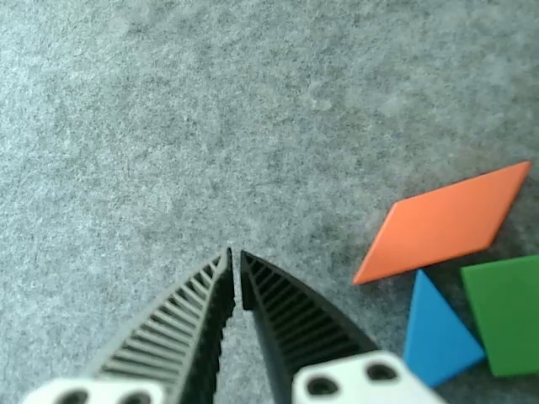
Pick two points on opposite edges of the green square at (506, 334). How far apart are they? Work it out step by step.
Real size ≈ 3.6 cm
Endpoints: (499, 261), (510, 375)
Size in the image = √((510 − 499)² + (375 − 261)²) = 115 px
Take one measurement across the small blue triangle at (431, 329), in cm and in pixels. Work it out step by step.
Real size ≈ 2.1 cm
Endpoints: (403, 352), (454, 312)
Size in the image = √((454 − 403)² + (352 − 312)²) = 65 px
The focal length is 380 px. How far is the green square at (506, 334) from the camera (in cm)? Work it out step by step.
Depth = focal length × real size / size in the image = 380 × 3.6 / 115 = 11.9 cm
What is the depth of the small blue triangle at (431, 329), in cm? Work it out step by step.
Depth = focal length × real size / size in the image = 380 × 2.1 / 65 = 12.3 cm
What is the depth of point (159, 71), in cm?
20.6
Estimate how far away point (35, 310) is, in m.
0.20
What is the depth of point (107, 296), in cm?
18.5
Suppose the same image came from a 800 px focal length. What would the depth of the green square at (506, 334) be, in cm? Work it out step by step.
Depth = focal length × real size / size in the image = 800 × 3.6 / 115 = 25.0 cm
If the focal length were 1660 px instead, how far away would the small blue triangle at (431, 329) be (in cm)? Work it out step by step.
Depth = focal length × real size / size in the image = 1660 × 2.1 / 65 = 53.6 cm
